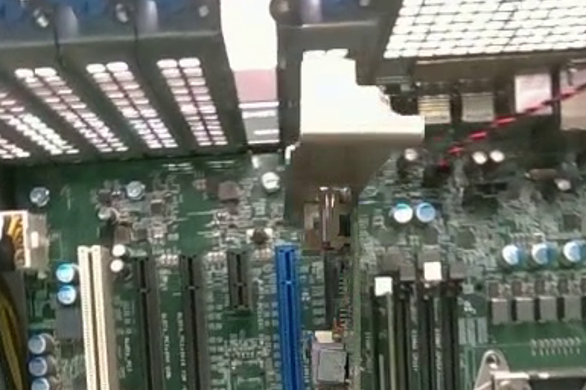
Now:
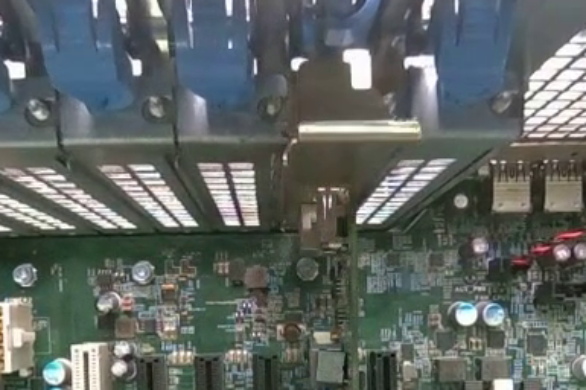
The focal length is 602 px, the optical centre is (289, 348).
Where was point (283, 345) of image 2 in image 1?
[253, 246]
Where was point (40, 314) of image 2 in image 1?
[53, 228]
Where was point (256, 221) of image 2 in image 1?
[223, 138]
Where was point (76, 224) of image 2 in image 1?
[79, 146]
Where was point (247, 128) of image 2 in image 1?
[186, 26]
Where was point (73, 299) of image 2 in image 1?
[79, 214]
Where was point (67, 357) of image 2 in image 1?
[76, 260]
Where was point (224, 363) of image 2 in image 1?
[204, 263]
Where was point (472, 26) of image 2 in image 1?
out of view
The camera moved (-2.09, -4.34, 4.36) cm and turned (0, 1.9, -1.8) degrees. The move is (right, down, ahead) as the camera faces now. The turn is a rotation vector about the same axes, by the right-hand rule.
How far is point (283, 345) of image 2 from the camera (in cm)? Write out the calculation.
Match in image 1: (253, 246)
Lens distortion: small
With the camera's turn undone = (253, 246) rotated by (0, -1.9, 1.8) degrees = (236, 244)
Shift in y = 244 − 345 = -101 px
Pixels from centre = 244 − 348 = -104 px
Depth = (focal length × move down − pixels from centre × move ahead) ÷ shift = (602 × (-4.34) − (-104) × 4.36) ÷ (-101) = (-2612.68 − (-453.44)) ÷ (-101) = -2159.24 ÷ (-101) = 21.4 cm
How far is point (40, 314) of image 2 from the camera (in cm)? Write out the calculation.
Match in image 1: (53, 228)
Lens distortion: small
With the camera's turn undone = (53, 228) rotated by (0, -1.9, 1.8) degrees = (34, 219)
Shift in y = 219 − 314 = -95 px
Pixels from centre = 219 − 348 = -129 px
Depth = (focal length × move down − pixels from centre × move ahead) ÷ shift = (602 × (-4.34) − (-129) × 4.36) ÷ (-95) = (-2612.68 − (-562.44)) ÷ (-95) = -2050.24 ÷ (-95) = 21.6 cm
